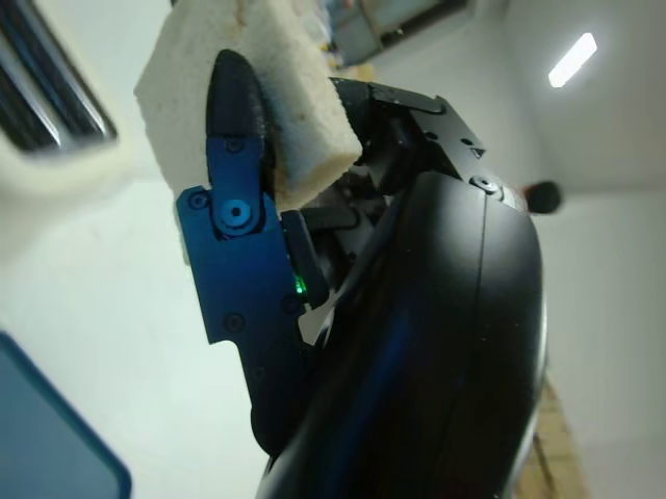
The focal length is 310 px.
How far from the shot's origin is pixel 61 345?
1.051ft

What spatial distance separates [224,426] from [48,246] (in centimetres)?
35.7

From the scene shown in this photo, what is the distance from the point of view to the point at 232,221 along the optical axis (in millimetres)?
72

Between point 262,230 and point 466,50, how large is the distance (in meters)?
4.680

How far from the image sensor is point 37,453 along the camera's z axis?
0.895 ft

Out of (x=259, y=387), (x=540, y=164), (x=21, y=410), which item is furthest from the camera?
(x=540, y=164)

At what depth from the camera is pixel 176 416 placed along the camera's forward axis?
419 mm

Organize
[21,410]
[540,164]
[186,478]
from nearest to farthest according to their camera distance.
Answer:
[21,410]
[186,478]
[540,164]

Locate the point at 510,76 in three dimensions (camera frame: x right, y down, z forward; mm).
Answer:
(2169, -1928, 3563)

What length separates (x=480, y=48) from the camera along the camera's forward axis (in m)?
3.678

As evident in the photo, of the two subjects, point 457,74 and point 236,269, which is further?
point 457,74

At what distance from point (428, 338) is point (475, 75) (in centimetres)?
453.2

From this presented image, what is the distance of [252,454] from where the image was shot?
536 mm

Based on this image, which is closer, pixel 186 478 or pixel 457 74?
pixel 186 478

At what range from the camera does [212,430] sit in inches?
18.51

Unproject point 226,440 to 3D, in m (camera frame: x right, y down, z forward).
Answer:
(-0.150, 0.309, 0.489)

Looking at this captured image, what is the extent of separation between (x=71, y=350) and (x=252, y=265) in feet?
1.222

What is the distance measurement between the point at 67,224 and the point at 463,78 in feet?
14.399

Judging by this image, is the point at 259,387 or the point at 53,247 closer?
the point at 259,387

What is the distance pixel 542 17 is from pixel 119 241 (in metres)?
4.137

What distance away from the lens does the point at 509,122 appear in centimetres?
354.8

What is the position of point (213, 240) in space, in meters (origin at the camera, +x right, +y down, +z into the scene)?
(-0.025, -0.001, 0.072)

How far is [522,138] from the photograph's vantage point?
3498 mm
